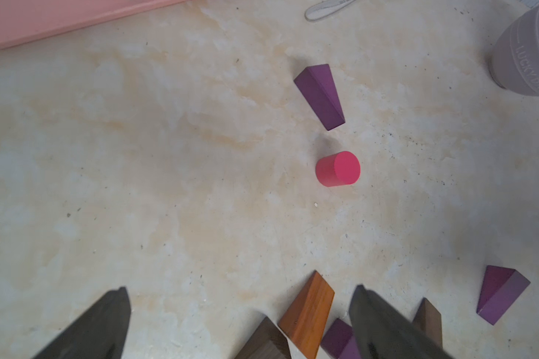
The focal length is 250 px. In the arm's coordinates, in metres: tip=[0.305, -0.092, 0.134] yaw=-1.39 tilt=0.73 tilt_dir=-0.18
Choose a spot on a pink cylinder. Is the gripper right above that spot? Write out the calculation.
Pink cylinder: at (336, 167)
Where the gripper would land: (188, 250)
Error right in the picture ~ 0.129 m
Error up in the picture ~ 0.067 m
Picture right, in the arm's axes = (cos(yaw), sin(yaw)) = (cos(-1.39), sin(-1.39)) = (0.180, -0.984)
Picture up, in the arm's axes = (-sin(yaw), cos(yaw)) = (0.984, 0.180)
Move = error right * picture right + error up * picture up = 0.129 * (0.180, -0.984) + 0.067 * (0.984, 0.180) = (0.089, -0.115) m
Target = tip + move = (0.305, -0.092) + (0.089, -0.115) = (0.394, -0.207) m
Distance to move = sqrt(0.089**2 + (-0.115)**2) = 0.145 m
Lined up (within 0.02 m)? 0.145 >= 0.02, so no
